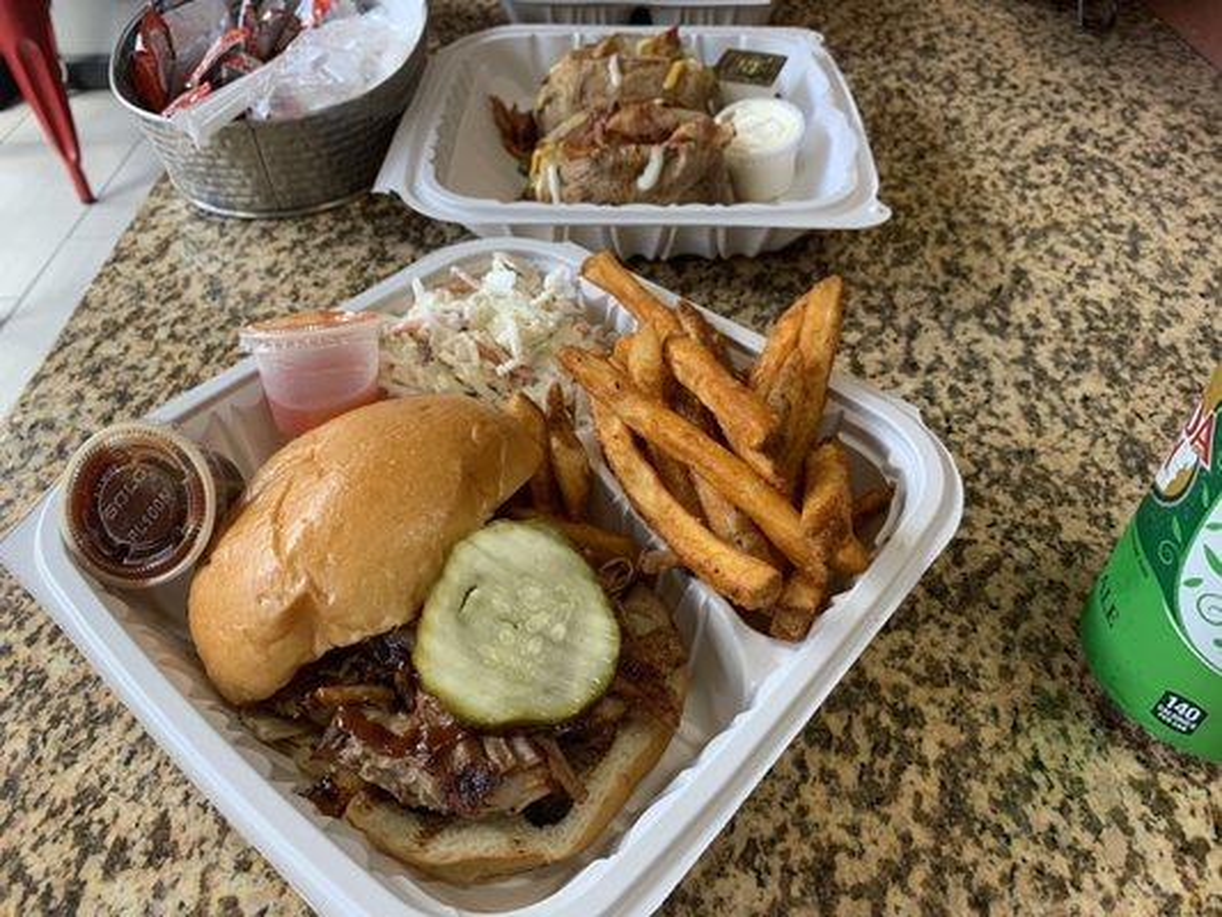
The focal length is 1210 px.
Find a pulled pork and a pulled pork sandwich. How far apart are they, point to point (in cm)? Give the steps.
Pulled pork: pixel (445, 748), depth ~ 31.6 cm
Pulled pork sandwich: pixel (436, 640), depth ~ 31.9 cm
Difference in the image plane ~ 2.8 cm
Depth difference = 31.9 - 31.6 = 0.3 cm
Distance = sqrt(difference in the image plane**2 + depth difference**2) = sqrt(2.8**2 + 0.3**2) = 2.8 cm
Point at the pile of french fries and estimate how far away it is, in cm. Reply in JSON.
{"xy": [727, 450], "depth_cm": 35.2}
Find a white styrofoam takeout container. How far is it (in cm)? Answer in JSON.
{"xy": [494, 182], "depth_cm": 55.7}
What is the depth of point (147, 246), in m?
0.515
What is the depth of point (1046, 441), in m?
0.423
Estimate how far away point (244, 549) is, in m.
0.331
